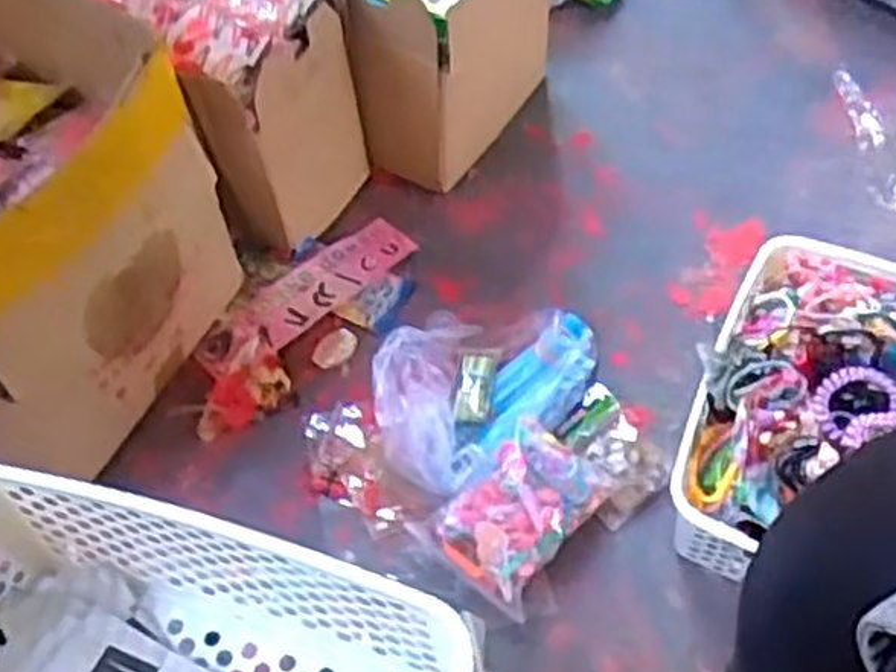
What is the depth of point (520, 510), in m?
0.781
